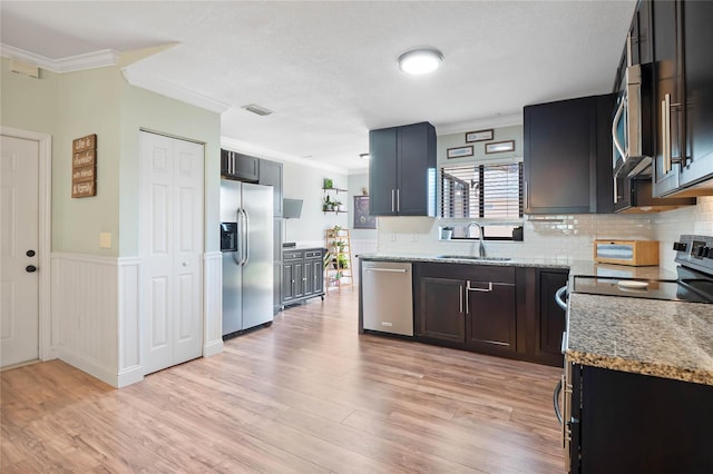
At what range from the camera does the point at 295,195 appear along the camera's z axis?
648cm

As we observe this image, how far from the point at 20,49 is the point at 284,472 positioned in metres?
3.62

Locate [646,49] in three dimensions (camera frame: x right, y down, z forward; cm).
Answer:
(116, -75, 144)

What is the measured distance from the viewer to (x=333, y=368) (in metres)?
3.13

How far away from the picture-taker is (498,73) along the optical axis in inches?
111

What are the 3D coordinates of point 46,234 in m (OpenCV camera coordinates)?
(-2.80, -0.03, 3.25)

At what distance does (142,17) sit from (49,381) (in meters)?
2.78

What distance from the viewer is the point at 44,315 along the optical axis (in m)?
3.25

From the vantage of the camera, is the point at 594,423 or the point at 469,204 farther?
the point at 469,204

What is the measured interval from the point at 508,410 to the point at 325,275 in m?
4.97

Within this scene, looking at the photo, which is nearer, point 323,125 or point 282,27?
point 282,27

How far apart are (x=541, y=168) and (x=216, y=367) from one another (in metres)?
3.47

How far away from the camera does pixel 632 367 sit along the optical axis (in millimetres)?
761

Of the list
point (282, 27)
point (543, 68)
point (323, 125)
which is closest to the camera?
point (282, 27)

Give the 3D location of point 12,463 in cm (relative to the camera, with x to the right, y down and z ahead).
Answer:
(-176, 116, 184)

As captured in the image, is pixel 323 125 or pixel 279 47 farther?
pixel 323 125

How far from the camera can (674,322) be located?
1125 mm

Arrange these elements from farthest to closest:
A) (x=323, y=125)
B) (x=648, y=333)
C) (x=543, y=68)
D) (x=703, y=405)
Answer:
(x=323, y=125), (x=543, y=68), (x=648, y=333), (x=703, y=405)

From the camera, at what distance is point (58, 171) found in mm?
3260

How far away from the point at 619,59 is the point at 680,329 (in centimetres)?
232

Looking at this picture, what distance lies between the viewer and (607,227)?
3379 mm

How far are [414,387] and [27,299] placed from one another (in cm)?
343

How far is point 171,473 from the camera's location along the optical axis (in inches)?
69.6
